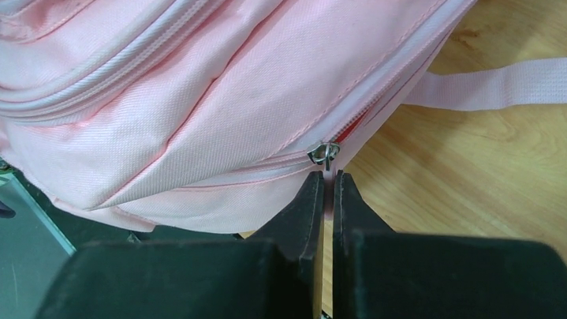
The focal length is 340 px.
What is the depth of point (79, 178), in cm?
12.8
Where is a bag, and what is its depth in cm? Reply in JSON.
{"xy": [207, 74], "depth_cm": 11.2}
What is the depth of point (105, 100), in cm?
11.6
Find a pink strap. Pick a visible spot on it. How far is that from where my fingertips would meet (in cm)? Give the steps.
Where the fingertips would meet: pixel (314, 181), depth ~ 14.9 cm
Pink strap: pixel (560, 80), depth ~ 18.9 cm
Ahead = object depth - fingertip depth = 18.9 - 14.9 = 4.0 cm
Right of the fingertips ~ 13.7 cm
Down from the fingertips ~ -5.1 cm
Distance = sqrt(ahead**2 + right**2 + down**2) = sqrt(4.0**2 + 13.7**2 + (-5.1)**2) = 15.2 cm
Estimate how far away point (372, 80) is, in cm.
12.7
